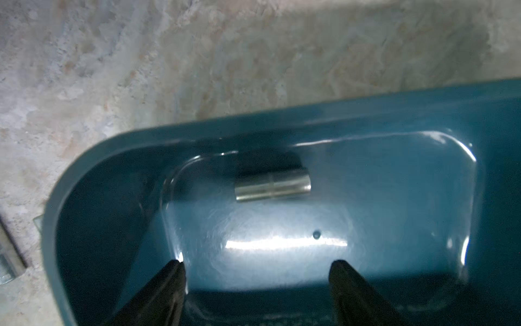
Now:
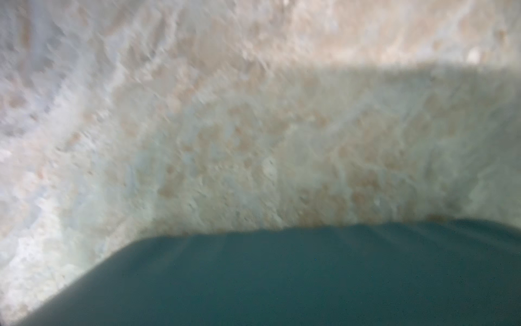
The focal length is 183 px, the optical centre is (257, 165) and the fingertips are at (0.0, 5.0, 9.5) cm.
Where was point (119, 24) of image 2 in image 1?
out of view
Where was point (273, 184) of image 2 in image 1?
[284, 104]
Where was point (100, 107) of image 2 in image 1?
[151, 49]
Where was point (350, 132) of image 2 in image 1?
[341, 57]
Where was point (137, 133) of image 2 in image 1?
[180, 68]
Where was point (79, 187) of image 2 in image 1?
[135, 115]
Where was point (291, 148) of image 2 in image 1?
[297, 73]
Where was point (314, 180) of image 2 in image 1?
[316, 98]
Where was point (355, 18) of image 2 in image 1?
out of view
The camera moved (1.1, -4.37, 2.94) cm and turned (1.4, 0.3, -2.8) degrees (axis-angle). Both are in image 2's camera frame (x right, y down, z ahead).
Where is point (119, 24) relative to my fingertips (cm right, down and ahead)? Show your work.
Match in image 1: out of view, so can't triangulate
Estimated depth ≈ 8.2 cm
Right of the camera ≈ -6.3 cm
Down from the camera ≈ -6.0 cm
From the fingertips = (right, down, depth) - fingertips = (-6.3, -6.0, 8.2) - (0.0, 5.0, 9.5) = (-6.3, -11.0, -1.3) cm
Between the fingers? no
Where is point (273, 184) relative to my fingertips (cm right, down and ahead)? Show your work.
Match in image 1: (284, 104)
Lens distortion: small, but non-square pixels can throw off triangulation
Estimated depth ≈ 9.2 cm
Right of the camera = (x - centre x) × depth / focal length = (273 - 257) × 9.2 / 183 = 0.8 cm
Down from the camera = (y - centre y) × depth / focal length = (184 - 165) × 9.2 / 183 = 1.0 cm
From the fingertips = (right, down, depth) - fingertips = (0.8, 1.0, 9.2) - (0.0, 5.0, 9.5) = (0.8, -4.0, -0.3) cm
Between the fingers? no
